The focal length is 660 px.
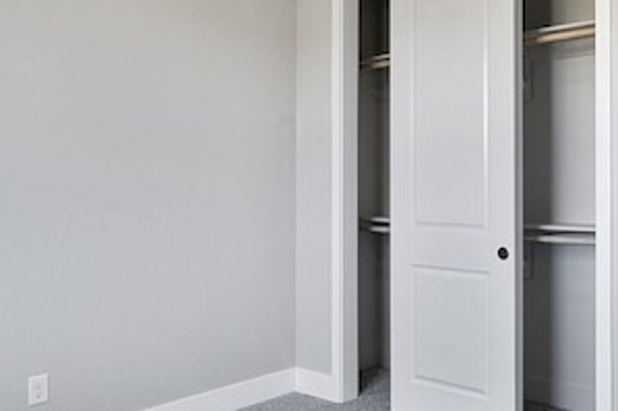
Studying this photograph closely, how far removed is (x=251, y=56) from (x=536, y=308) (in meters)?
2.03

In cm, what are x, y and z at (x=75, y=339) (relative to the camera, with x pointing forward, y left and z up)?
(303, 95, -57)

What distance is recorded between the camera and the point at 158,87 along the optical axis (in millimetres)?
3268

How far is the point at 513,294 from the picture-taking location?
2.80 metres

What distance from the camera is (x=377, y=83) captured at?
13.6ft

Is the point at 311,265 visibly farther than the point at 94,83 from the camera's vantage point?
Yes

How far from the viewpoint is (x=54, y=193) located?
2958mm

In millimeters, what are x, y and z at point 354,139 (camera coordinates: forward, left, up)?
(3604, -261, 355)

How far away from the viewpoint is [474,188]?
294 centimetres

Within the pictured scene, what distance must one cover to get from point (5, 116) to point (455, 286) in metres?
1.98

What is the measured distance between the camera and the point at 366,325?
13.9 ft

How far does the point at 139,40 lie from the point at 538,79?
195 centimetres

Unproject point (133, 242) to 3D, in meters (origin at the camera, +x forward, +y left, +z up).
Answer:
(3.19, 0.76, -0.17)

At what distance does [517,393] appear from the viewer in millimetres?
2806

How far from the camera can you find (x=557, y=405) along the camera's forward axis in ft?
10.8

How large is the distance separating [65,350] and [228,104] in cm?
137

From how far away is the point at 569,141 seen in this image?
324cm

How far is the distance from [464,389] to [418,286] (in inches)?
21.3

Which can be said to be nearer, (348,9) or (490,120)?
(490,120)

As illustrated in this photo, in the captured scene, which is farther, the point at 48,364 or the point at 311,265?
the point at 311,265

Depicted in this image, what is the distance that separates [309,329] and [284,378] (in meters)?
0.30
